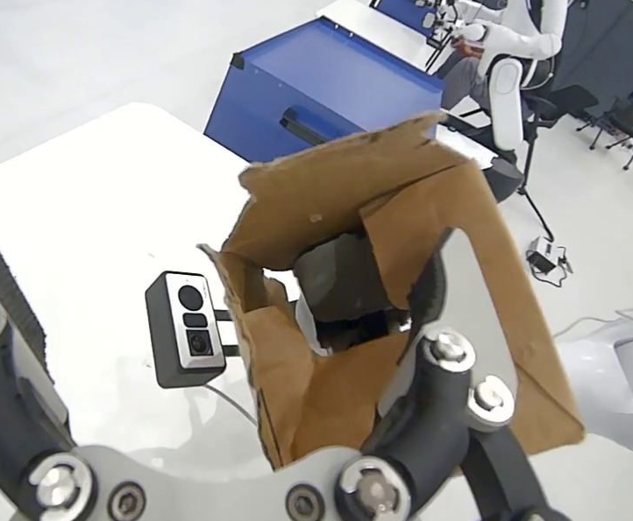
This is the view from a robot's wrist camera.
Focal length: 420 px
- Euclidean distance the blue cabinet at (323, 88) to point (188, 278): 0.630 m.
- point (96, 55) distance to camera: 1.931 m.
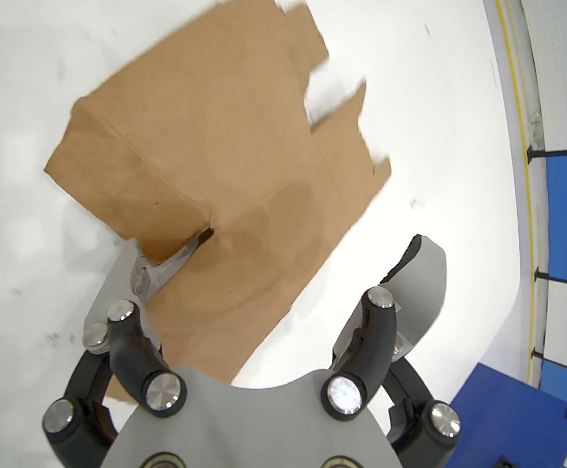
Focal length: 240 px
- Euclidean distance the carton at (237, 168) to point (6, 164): 0.101 m.
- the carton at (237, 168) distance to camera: 0.133 m.
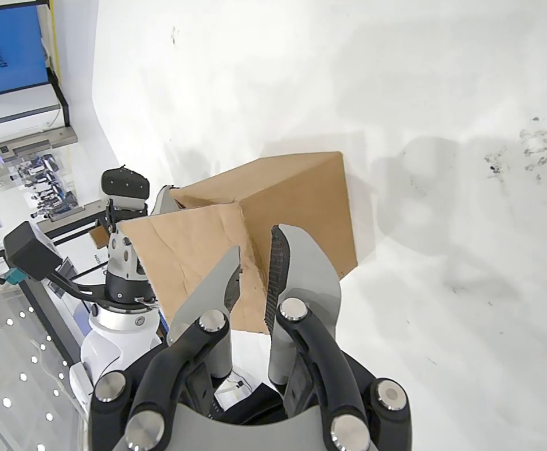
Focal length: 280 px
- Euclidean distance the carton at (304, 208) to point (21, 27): 4.391 m.
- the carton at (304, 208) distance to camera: 0.145 m.
